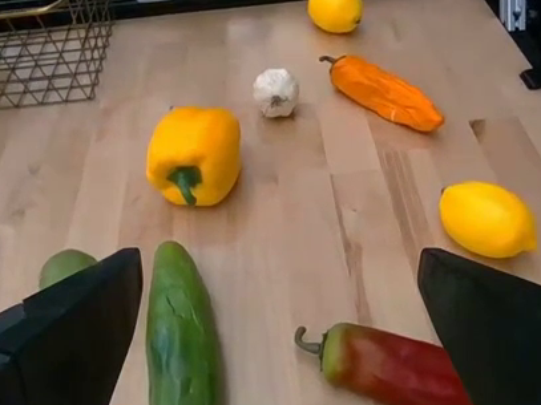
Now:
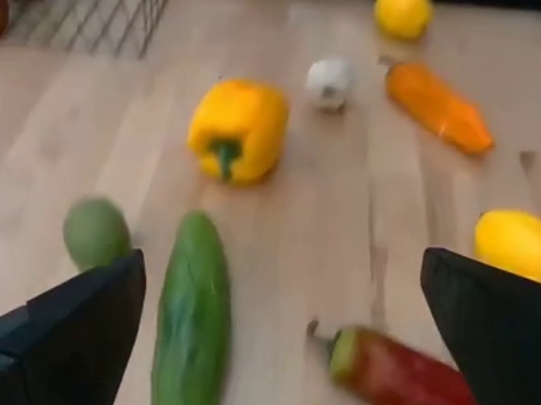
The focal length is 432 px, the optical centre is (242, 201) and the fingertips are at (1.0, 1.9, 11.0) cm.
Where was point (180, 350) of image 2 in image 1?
[173, 383]
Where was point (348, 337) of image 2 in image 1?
[336, 337]
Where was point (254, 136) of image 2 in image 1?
[211, 159]
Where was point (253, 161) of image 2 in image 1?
[213, 184]
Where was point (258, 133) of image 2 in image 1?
[214, 156]
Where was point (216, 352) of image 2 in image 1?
[208, 379]
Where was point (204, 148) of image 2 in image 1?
[164, 179]
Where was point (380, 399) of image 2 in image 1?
[376, 391]
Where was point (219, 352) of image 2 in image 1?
[212, 378]
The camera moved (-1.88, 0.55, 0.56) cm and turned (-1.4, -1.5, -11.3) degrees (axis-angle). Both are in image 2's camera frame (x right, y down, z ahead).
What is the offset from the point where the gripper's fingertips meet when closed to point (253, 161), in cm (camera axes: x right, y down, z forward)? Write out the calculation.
In image 1: (213, 184)
Lens distortion: small
With the camera's turn undone = (213, 184) rotated by (1.4, 1.5, 11.3) degrees = (229, 169)
Parallax in x = 229 − 253 = -24 px
Pixels from centre = 229 − 242 = -13 px
Depth = (focal length × move right − pixels from centre × move ahead) / parallax = (432 × (-1.88) − (-13) × 0.56) / (-24) = (-812.16 − (-7.28)) / (-24) = -804.88 / (-24) = 33.5 cm
Right of the camera = (x − centre x) × depth / focal length = (253 − 242) × 33.5 / 432 = 0.9 cm
Down from the camera = (y − centre y) × depth / focal length = (161 − 201) × 33.5 / 432 = -3.1 cm
From the fingertips = (right, down, depth) − fingertips = (0.9, -3.1, 33.5) − (1.0, 1.9, 11.0) = (-0.1, -5.0, 22.5) cm
Between the fingers? no
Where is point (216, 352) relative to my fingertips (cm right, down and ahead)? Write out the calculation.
In image 1: (208, 379)
Lens distortion: small
With the camera's turn undone = (208, 379) rotated by (1.4, 1.5, 11.3) degrees = (187, 358)
Parallax in x = 187 − 216 = -29 px
Pixels from centre = 187 − 242 = -55 px
Depth = (focal length × move right − pixels from centre × move ahead) / parallax = (432 × (-1.88) − (-55) × 0.56) / (-29) = (-812.16 − (-30.8)) / (-29) = -781.36 / (-29) = 26.9 cm
Right of the camera = (x − centre x) × depth / focal length = (216 − 242) × 26.9 / 432 = -1.6 cm
Down from the camera = (y − centre y) × depth / focal length = (352 − 201) × 26.9 / 432 = 9.4 cm
From the fingertips = (right, down, depth) − fingertips = (-1.6, 9.4, 26.9) − (1.0, 1.9, 11.0) = (-2.6, 7.5, 15.9) cm
Between the fingers? no
